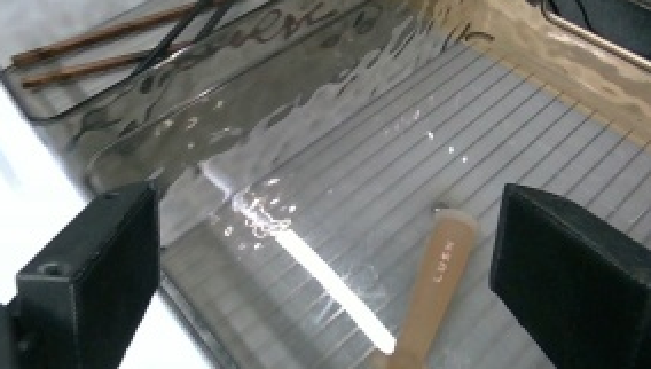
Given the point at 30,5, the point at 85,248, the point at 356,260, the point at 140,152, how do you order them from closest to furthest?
the point at 85,248, the point at 140,152, the point at 356,260, the point at 30,5

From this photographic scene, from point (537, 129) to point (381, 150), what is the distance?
0.285 feet

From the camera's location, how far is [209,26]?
0.32 metres

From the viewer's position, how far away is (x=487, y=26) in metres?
0.32

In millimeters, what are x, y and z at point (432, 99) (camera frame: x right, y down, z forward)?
(61, -49, 296)

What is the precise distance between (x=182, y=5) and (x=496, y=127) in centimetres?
22.0

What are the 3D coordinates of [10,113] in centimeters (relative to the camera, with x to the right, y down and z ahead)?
(-19.3, -4.3, 28.6)

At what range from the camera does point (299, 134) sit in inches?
10.33

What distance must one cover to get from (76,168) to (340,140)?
13.6 centimetres

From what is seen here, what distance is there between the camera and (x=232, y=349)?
21.1 cm

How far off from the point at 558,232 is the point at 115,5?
1.100 ft

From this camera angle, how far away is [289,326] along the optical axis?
0.22m

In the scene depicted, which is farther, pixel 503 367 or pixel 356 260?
pixel 356 260

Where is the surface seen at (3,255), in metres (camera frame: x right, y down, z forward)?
(-0.160, 0.036, 0.233)

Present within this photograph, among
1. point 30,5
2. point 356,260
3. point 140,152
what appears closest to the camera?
point 140,152

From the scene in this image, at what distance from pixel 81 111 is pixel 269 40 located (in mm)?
95

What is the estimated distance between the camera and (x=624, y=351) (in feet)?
0.24

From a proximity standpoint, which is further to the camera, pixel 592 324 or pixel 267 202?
pixel 267 202

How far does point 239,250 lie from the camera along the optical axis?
0.24 meters

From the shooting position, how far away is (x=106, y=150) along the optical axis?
174mm

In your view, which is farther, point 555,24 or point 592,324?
point 555,24

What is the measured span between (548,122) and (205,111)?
0.632ft

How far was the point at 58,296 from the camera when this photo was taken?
0.202 feet
